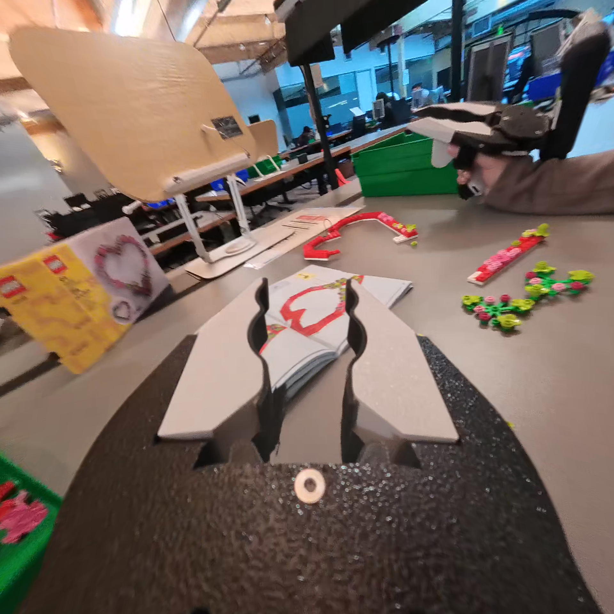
Which object has the greater depth, the spot at (471, 255) or the spot at (93, 285)?
spot at (93, 285)
The spot at (491, 336): more than 100 millimeters from the lens or not? Write 1 for yes and 0 for no.
1
Is the camera closer to the spot at (126, 234) than to the spot at (593, 212)? Write 1 for yes and 0 for no.
0
Is the spot at (401, 101) more distant from the camera than 2000 millimeters? Write 1 for yes and 0 for no.
1
Does the gap between the lens and the spot at (26, 134) exceed 10000 millimeters? Write 1 for yes and 0 for no.
0
Distance, the spot at (491, 336) to the spot at (126, 234), in millimeters? Leave out the unit.
540
